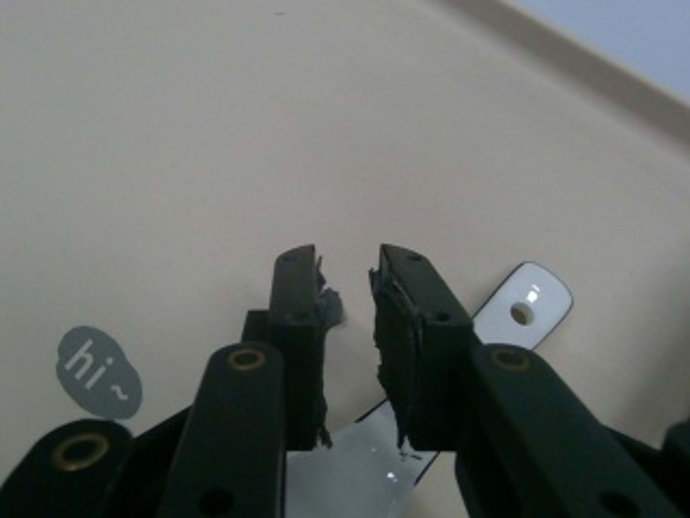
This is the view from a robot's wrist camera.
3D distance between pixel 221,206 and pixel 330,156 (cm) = 4.0
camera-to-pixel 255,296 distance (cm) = 13.8
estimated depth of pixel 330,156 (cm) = 15.7
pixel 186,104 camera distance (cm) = 16.5
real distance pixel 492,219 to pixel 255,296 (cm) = 7.7
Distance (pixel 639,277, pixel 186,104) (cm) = 15.7
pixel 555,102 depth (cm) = 16.6
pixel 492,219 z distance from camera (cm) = 14.9
